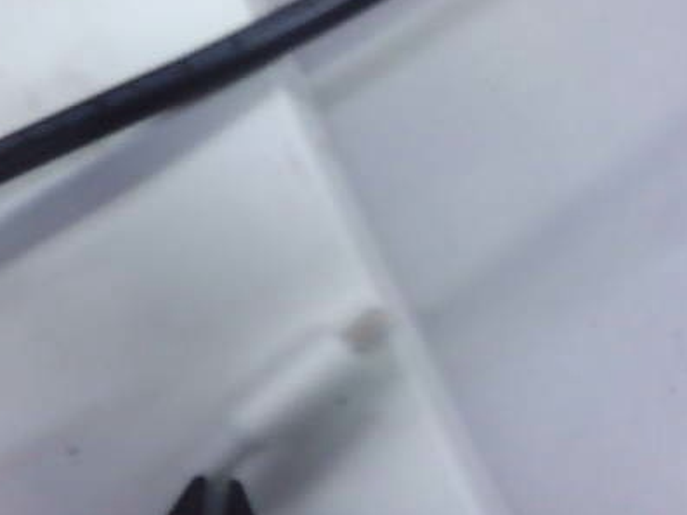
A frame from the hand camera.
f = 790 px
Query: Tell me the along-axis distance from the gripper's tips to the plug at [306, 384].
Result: 1.9cm
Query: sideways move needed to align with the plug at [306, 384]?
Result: 1.1cm to the right
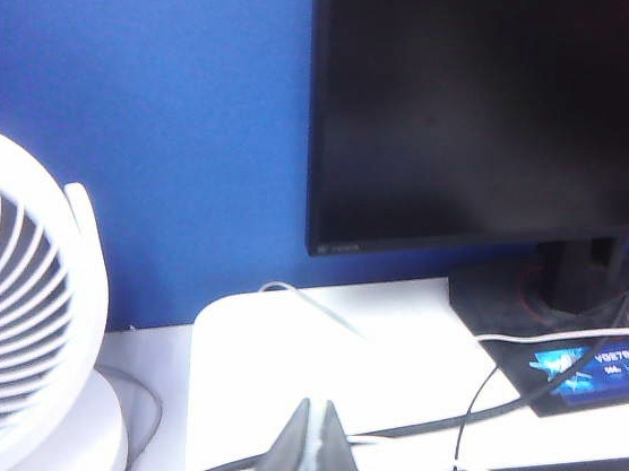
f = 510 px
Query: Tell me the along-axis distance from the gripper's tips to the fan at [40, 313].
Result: 15.4cm
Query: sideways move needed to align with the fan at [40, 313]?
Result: 17.3cm to the left
